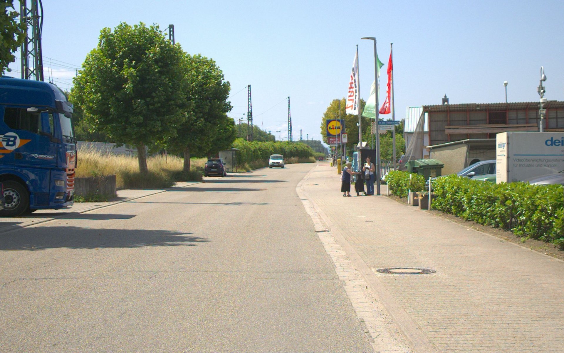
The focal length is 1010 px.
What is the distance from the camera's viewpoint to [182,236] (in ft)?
65.8

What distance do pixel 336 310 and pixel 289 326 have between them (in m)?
1.19

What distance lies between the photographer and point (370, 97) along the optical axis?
5900 centimetres

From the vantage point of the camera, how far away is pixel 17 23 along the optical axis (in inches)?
846

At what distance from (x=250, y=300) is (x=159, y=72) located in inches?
1735

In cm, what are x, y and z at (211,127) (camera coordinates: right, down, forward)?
(-505, -330, 7363)

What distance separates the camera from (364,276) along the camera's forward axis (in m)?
13.4

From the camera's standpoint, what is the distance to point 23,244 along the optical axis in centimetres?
1853

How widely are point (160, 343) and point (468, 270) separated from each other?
623 centimetres

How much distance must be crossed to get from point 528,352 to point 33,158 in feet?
70.4

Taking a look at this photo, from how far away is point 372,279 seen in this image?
42.5ft

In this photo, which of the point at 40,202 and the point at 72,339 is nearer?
the point at 72,339

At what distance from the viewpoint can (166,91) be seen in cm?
5412

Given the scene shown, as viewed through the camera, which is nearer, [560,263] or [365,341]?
[365,341]

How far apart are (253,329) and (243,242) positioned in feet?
31.2

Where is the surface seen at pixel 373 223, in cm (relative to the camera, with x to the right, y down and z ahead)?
(222, 119, 2400)

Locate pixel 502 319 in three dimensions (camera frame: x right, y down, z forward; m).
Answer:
(2.06, 1.35, 9.35)

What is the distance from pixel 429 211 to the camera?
28.6 metres

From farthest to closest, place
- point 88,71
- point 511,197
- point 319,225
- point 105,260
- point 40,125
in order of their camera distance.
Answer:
point 88,71
point 40,125
point 319,225
point 511,197
point 105,260

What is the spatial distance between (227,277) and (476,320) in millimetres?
4624

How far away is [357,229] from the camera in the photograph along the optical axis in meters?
21.8

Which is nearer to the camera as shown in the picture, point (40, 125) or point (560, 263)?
point (560, 263)

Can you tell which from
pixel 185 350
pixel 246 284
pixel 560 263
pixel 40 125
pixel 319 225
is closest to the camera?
pixel 185 350
